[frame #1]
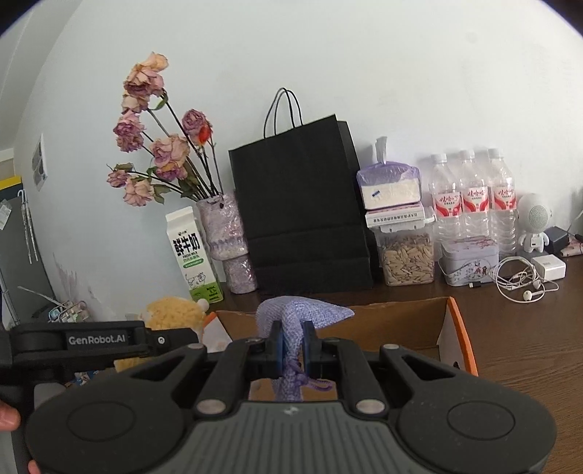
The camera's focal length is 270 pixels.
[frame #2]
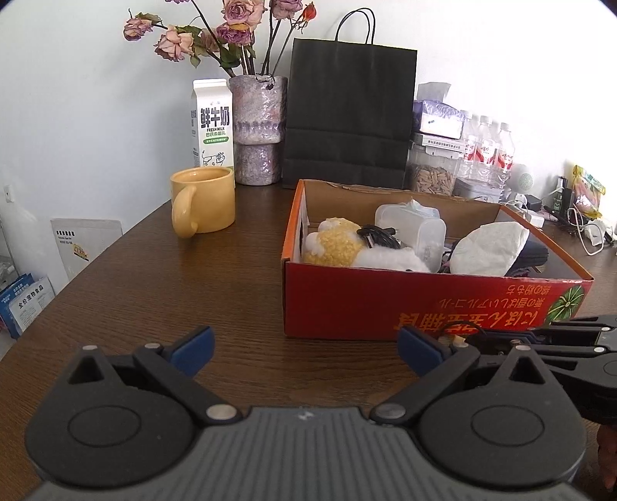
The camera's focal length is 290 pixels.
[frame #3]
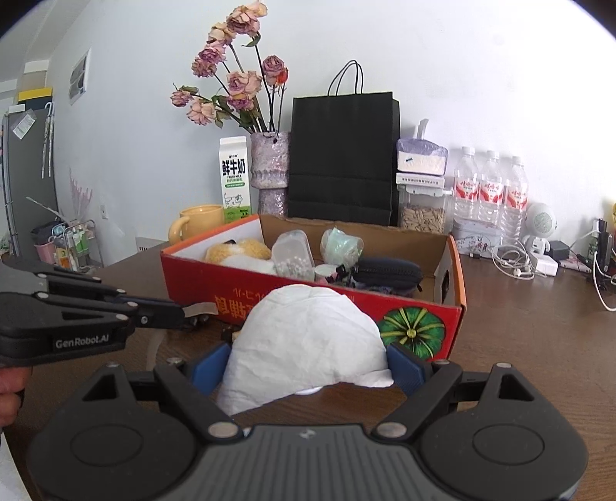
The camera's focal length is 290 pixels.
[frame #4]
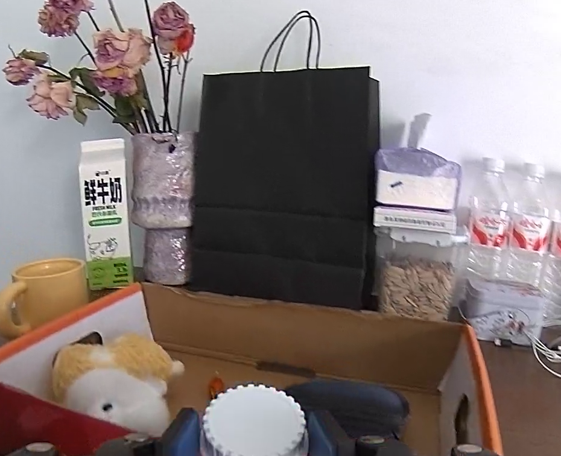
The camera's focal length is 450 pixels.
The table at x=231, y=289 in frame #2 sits 11.1 inches from the camera.
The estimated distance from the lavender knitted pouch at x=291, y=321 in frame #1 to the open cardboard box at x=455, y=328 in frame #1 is 7.3 inches.
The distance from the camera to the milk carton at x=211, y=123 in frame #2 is 19.2 inches.
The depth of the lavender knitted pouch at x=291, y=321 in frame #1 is 5.2 inches.
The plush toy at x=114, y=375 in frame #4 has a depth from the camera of 11.2 inches.
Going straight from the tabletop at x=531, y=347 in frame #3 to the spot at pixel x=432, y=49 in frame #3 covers 26.8 inches.
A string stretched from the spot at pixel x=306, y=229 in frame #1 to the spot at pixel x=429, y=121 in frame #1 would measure 13.4 inches.
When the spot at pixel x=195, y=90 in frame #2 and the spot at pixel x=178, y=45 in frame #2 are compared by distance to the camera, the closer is the spot at pixel x=178, y=45 in frame #2.
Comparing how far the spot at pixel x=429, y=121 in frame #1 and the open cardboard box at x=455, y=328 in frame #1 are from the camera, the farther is the spot at pixel x=429, y=121 in frame #1.
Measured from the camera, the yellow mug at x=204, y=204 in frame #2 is 14.3 inches away.
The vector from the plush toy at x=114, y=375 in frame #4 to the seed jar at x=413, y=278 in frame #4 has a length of 15.4 inches.
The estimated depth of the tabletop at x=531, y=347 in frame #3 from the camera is 9.7 inches.
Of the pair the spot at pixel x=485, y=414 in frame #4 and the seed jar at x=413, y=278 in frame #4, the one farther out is the seed jar at x=413, y=278 in frame #4.
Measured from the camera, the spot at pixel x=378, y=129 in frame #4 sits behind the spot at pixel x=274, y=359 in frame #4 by 6.5 inches.
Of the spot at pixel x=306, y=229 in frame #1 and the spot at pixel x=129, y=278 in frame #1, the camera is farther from the spot at pixel x=129, y=278 in frame #1.
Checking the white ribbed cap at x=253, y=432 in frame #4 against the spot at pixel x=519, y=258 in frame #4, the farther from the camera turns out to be the spot at pixel x=519, y=258 in frame #4.
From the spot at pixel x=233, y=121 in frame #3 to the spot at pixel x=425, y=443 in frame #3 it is 37.6 inches.
